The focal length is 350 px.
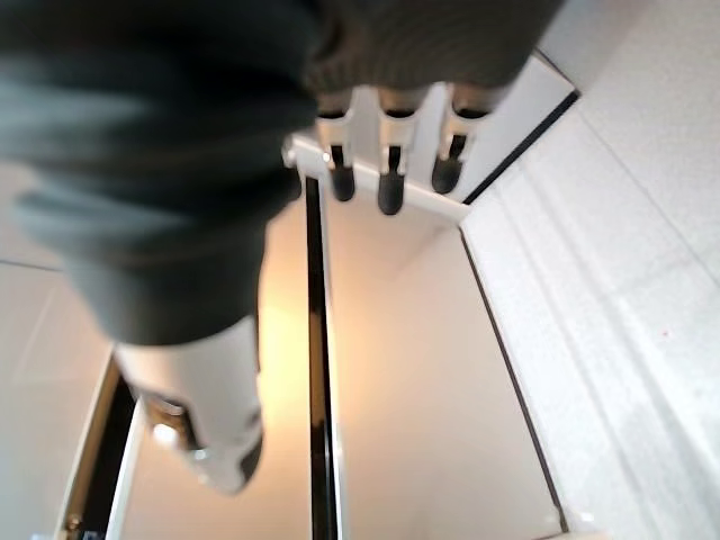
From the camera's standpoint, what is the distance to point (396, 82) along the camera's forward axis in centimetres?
8.1

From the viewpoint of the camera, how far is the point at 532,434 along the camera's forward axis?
2.657 feet

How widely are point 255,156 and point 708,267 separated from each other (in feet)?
2.74

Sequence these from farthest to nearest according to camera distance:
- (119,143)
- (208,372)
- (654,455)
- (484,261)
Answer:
(484,261)
(654,455)
(208,372)
(119,143)

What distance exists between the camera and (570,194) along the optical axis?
0.86 meters

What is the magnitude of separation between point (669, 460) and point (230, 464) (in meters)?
0.80

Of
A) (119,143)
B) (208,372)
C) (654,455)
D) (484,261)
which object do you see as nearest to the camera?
(119,143)

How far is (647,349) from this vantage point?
660 millimetres

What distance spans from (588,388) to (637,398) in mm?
87

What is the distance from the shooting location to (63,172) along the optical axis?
51 millimetres

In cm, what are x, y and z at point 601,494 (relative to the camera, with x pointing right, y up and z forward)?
(49.2, -39.5, 67.6)

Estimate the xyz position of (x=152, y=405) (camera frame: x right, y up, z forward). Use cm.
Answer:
(-4.9, -3.0, 9.1)

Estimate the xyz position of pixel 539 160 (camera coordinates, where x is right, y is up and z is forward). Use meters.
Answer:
(0.530, 0.343, 0.962)

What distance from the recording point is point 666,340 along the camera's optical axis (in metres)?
0.64

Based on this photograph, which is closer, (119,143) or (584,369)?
(119,143)

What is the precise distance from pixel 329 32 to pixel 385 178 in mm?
129

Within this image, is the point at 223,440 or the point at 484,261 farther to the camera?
the point at 484,261

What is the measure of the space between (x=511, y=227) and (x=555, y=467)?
0.60 m

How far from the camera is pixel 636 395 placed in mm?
661

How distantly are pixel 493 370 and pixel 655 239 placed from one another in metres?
0.42

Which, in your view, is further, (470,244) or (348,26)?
(470,244)

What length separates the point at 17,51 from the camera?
0.138 ft

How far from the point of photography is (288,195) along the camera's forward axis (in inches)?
2.74
